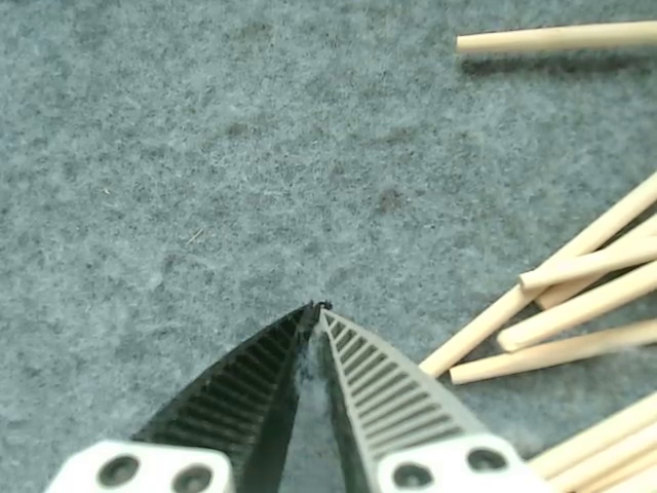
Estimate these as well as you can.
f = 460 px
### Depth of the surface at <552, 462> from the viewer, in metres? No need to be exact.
0.12

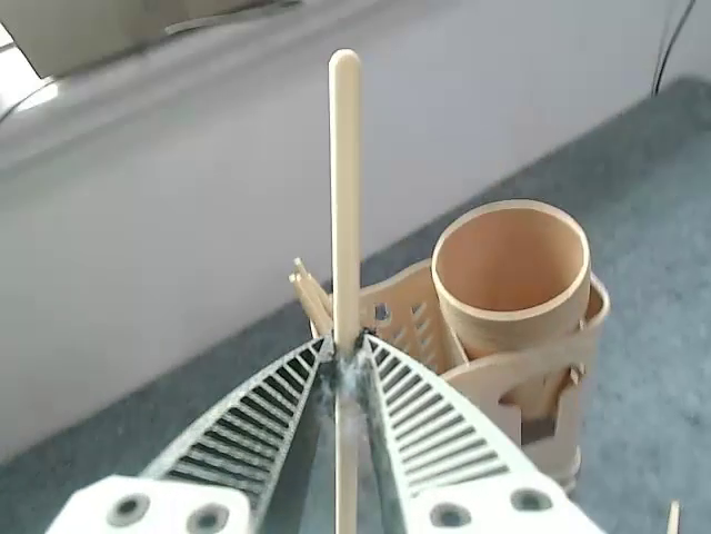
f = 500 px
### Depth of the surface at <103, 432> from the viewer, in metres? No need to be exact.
0.47

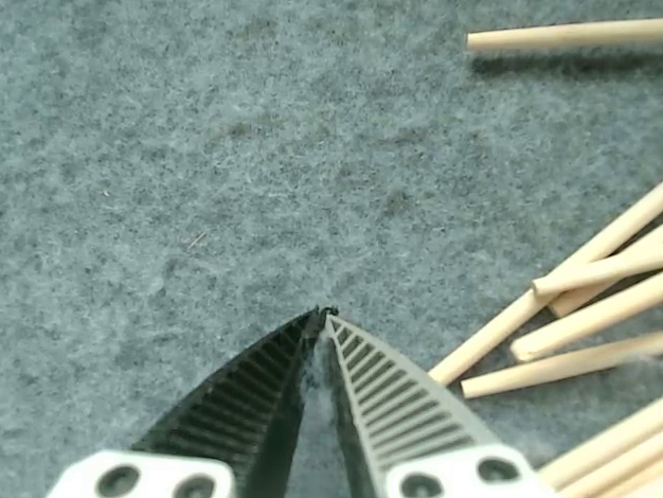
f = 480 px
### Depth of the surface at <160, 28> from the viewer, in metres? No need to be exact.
0.15

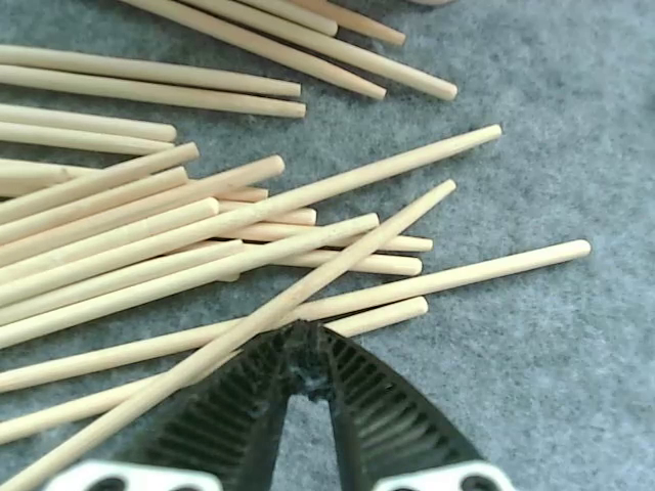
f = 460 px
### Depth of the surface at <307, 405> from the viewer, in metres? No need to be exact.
0.14

